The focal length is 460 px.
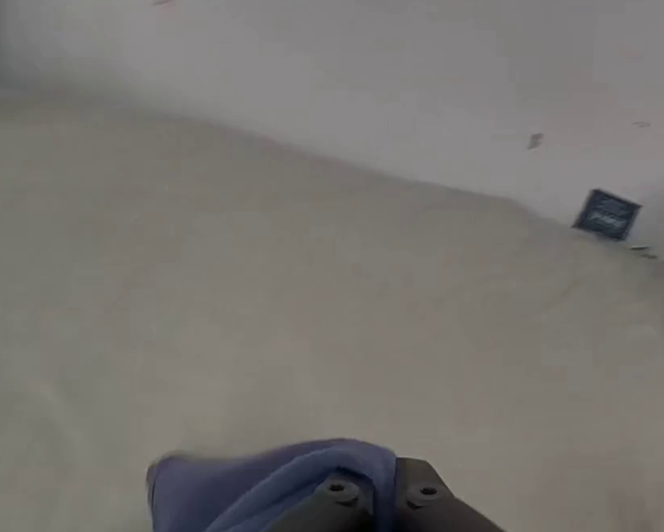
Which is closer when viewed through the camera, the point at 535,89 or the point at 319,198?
the point at 319,198

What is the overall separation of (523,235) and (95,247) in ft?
2.767

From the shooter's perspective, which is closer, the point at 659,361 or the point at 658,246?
the point at 659,361

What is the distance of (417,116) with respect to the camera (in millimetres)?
1051

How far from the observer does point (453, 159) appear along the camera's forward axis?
1100 mm

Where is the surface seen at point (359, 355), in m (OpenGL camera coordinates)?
(0.031, -0.105, -0.526)

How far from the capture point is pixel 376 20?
0.941 metres

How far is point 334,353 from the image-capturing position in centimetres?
51.7

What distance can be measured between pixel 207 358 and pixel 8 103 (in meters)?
0.887

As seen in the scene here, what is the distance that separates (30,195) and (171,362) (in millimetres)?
400

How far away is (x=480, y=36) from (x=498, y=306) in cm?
65.5

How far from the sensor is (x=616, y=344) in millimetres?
664

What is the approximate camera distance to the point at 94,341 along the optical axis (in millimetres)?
442

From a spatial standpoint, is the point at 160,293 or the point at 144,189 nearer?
the point at 160,293

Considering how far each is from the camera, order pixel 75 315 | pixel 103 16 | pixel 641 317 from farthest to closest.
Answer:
pixel 103 16 > pixel 641 317 > pixel 75 315

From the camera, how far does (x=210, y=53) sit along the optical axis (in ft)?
3.321

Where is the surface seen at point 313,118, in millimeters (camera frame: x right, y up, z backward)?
(-50, 360, -1079)

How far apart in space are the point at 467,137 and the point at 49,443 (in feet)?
3.443

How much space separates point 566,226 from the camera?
110.4 centimetres

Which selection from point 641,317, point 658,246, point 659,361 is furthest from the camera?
point 658,246

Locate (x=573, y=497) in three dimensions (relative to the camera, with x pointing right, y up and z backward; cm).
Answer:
(25.9, -25.8, -41.0)

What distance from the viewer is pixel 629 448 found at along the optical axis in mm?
479

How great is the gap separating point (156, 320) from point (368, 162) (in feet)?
2.523
